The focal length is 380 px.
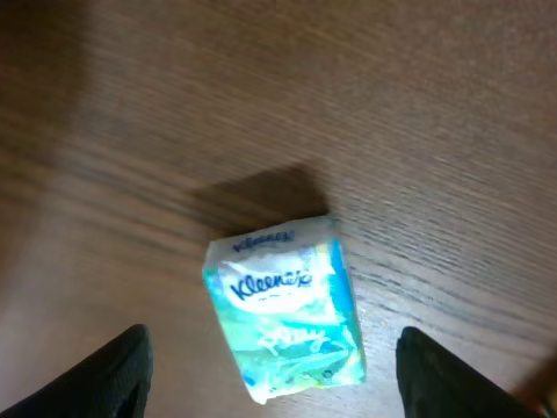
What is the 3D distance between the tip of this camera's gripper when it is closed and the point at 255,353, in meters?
0.054

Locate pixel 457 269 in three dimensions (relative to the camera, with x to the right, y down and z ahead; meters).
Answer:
(0.081, 0.027, 0.171)

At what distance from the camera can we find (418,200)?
0.517ft

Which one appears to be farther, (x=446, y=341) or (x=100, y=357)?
(x=446, y=341)

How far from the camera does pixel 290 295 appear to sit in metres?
0.132

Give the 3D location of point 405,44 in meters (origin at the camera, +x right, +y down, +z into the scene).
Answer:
(0.045, -0.059, 0.134)

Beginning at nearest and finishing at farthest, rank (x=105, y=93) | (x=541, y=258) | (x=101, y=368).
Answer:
(x=101, y=368) → (x=105, y=93) → (x=541, y=258)

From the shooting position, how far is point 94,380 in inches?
2.60

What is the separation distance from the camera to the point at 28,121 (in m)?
0.144

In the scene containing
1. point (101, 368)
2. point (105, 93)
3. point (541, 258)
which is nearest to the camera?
point (101, 368)

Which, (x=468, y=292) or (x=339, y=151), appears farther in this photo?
(x=468, y=292)

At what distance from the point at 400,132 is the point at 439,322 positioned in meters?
0.096

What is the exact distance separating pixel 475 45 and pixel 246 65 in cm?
8.2

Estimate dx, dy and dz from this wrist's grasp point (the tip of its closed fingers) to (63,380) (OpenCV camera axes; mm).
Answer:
(-36, -4, -30)

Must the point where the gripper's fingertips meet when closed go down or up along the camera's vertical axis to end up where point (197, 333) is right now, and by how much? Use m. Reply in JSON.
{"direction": "down", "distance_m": 0.027}

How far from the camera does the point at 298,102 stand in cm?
14.2

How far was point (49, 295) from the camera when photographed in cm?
17.7

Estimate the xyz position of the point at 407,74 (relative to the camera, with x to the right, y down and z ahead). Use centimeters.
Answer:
(4.7, -4.9, 13.8)

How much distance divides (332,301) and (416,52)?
9.4cm

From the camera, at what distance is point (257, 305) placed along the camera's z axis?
0.134 meters

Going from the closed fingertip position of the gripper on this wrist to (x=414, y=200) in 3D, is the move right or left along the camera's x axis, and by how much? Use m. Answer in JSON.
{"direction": "right", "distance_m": 0.058}

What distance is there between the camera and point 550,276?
17.2 cm

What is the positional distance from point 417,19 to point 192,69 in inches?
3.21

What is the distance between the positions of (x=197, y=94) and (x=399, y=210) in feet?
0.309

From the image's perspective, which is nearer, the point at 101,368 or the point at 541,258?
the point at 101,368

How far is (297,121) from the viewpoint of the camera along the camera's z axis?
5.70 inches

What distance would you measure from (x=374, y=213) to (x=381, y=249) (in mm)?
18
